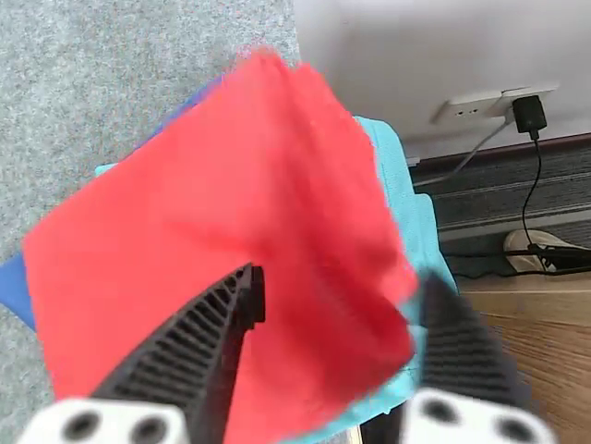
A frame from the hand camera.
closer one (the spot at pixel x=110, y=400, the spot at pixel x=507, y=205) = spot at pixel x=110, y=400
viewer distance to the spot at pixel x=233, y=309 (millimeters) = 111
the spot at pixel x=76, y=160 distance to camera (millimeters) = 250
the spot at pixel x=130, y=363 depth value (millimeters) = 88
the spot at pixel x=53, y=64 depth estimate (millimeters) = 258
